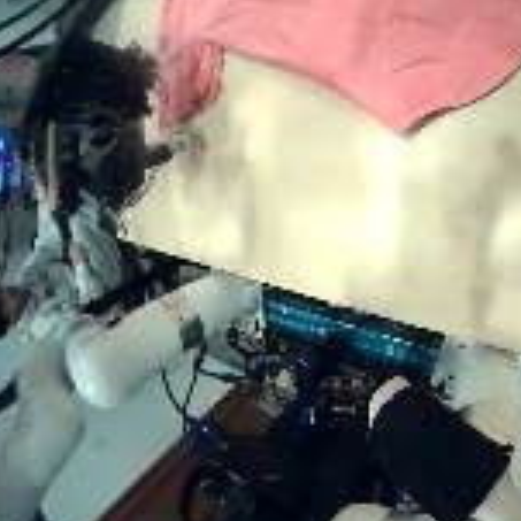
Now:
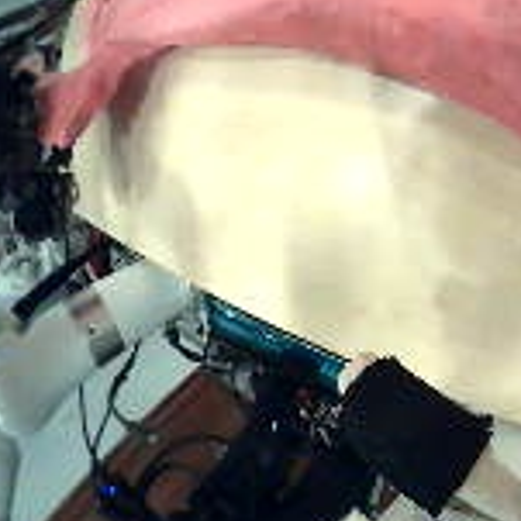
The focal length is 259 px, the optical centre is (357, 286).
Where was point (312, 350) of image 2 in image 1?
[351, 327]
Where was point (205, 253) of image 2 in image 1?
[278, 258]
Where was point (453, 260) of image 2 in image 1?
[436, 240]
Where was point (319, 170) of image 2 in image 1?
[358, 200]
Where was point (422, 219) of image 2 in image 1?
[416, 220]
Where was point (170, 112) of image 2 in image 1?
[251, 165]
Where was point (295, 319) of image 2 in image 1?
[344, 294]
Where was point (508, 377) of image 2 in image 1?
[484, 310]
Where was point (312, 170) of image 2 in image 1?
[354, 200]
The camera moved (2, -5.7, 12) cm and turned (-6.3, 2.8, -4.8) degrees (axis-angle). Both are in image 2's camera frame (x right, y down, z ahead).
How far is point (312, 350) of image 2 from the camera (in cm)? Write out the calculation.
Same point in image 1: (351, 327)
Lens distortion: small
Without the rotation = (351, 327) rotated by (6.3, -2.8, 4.8) degrees = (336, 297)
Shift in y = 297 − 350 = -53 px
Pixels from centre = 297 − 286 = 11 px
Depth = (focal length × move down − pixels from centre × move ahead) / shift = (259 × (-5.7) − 11 × 12) / (-53) = (-1476.3 − 132) / (-53) = -1608.3 / (-53) = 30.3 cm
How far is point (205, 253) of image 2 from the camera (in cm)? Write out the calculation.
Same point in image 1: (278, 258)
Lens distortion: too large to triangulate
Depth ≈ 22.3 cm
